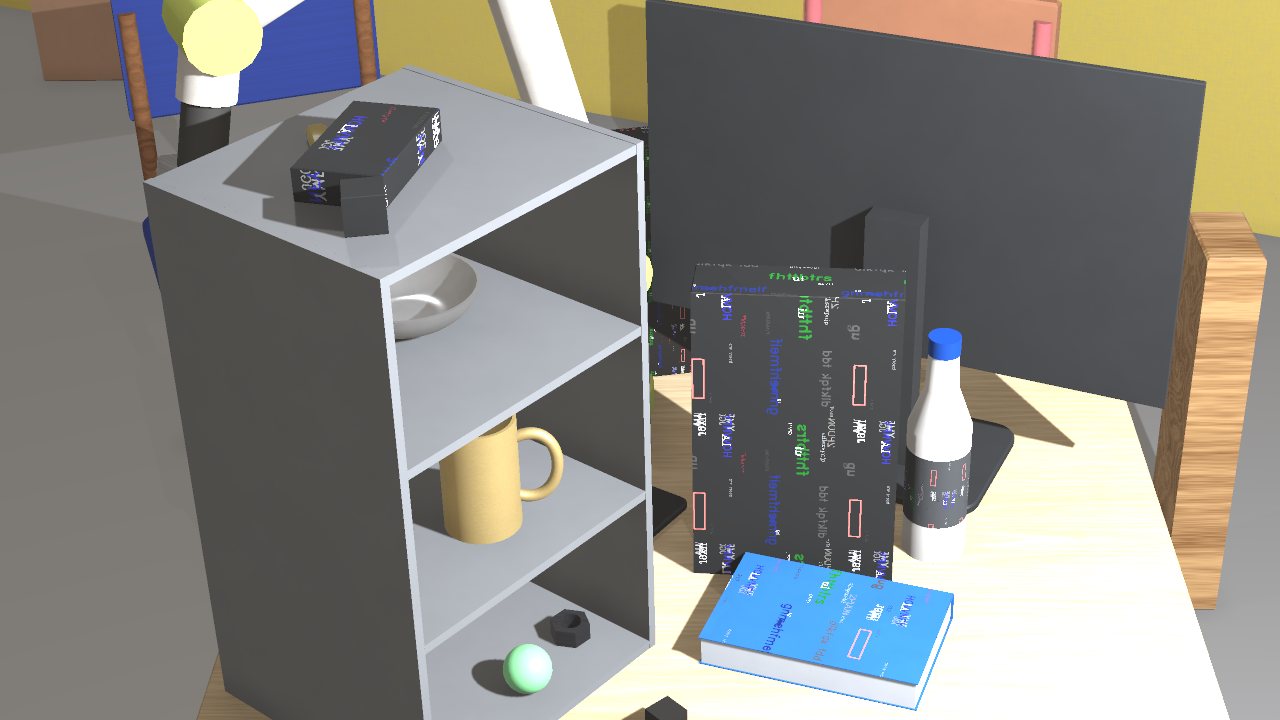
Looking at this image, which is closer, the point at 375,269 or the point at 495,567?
the point at 375,269

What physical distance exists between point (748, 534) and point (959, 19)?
154.9cm

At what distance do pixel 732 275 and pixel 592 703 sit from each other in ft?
1.290

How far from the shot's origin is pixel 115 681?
3149 mm

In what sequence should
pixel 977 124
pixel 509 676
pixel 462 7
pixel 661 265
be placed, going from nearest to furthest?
pixel 509 676 < pixel 977 124 < pixel 661 265 < pixel 462 7

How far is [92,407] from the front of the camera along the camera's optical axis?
3836 millimetres

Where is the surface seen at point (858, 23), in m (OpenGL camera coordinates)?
(0.352, 0.542, -3.326)

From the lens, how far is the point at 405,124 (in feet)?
5.169

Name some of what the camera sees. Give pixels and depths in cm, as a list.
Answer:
- book (828,630): 182.4 cm
- bottle (937,458): 189.4 cm

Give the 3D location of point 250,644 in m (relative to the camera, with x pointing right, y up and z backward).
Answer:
(-0.331, -0.241, -1.753)

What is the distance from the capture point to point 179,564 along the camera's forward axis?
340.5 centimetres

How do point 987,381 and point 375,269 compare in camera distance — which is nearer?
point 375,269

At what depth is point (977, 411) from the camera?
2.183 metres

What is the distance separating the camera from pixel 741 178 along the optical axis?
2034 mm

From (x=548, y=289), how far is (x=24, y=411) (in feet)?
7.708

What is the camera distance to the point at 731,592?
1874 millimetres

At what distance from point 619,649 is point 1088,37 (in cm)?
278.5

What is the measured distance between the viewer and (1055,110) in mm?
1854
